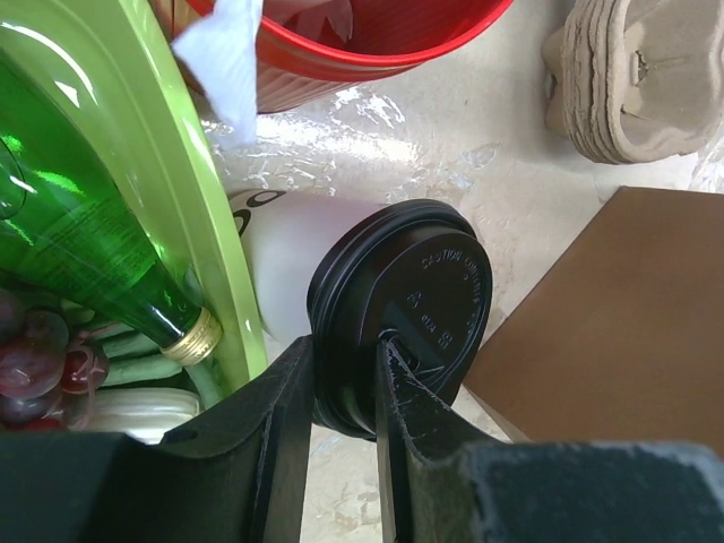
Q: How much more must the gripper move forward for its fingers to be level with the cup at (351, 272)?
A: about 0.4 in
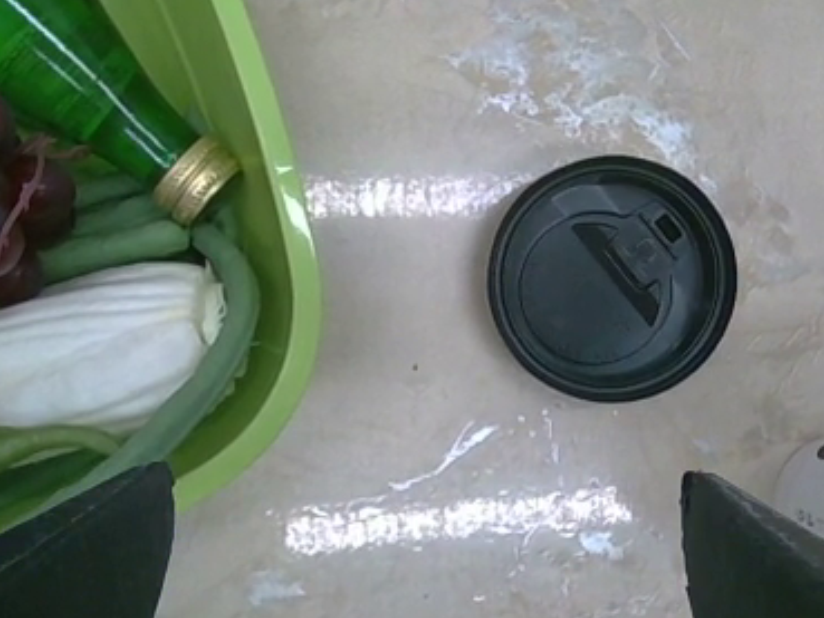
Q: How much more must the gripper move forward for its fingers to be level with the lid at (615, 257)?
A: about 6.6 in
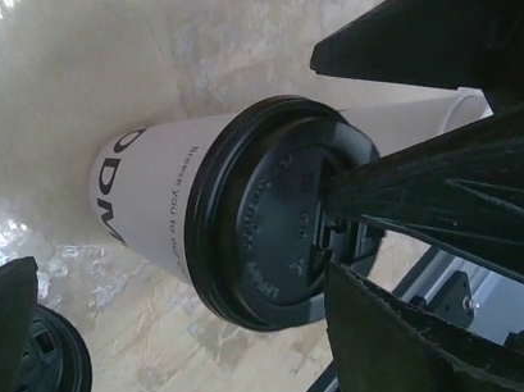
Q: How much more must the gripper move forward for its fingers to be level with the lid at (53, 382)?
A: about 0.4 in
